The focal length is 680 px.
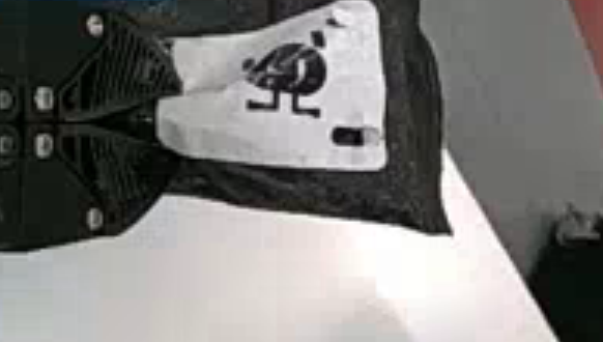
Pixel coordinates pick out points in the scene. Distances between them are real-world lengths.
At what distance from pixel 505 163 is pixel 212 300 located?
172.1cm

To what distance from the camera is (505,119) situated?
2029mm

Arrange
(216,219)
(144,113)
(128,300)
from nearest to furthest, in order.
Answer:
(144,113), (128,300), (216,219)

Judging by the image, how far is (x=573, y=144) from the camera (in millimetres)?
2323

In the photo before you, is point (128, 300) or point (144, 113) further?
point (128, 300)

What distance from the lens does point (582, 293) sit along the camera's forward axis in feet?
6.079

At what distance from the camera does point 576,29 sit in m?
2.414

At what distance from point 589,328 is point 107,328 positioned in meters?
1.673

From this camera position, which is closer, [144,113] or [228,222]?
[144,113]

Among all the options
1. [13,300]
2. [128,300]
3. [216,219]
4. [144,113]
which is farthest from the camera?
[216,219]

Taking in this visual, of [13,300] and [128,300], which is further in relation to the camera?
[128,300]

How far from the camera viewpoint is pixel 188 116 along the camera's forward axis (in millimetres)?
173

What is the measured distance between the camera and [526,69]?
2.139 metres

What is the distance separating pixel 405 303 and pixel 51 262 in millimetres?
280

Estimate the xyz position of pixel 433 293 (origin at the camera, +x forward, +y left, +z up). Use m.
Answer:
(0.568, -0.113, -0.103)

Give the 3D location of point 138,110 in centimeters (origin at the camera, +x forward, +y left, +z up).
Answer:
(17.8, 4.1, 1.6)

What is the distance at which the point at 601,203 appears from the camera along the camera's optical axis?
2.439 m

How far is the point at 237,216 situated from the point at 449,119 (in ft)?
4.820

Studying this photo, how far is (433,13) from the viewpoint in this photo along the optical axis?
5.988ft

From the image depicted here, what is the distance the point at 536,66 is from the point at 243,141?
7.204 feet

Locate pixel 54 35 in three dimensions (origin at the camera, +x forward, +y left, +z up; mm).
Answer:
(166, 58, 32)

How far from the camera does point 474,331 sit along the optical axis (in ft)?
1.968

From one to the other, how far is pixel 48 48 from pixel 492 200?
189.7 centimetres
